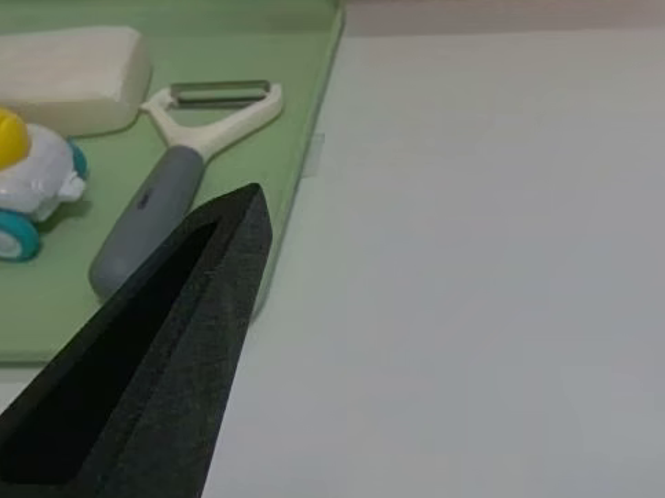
Measured point to point, the surface at (545, 73) and the surface at (197, 465) are 37.5cm apart.
Checking the surface at (640, 493) against the peeler seen at (179, 163), the one with less depth is the surface at (640, 493).
The picture puts the surface at (282, 135) at a depth of 43.5cm.
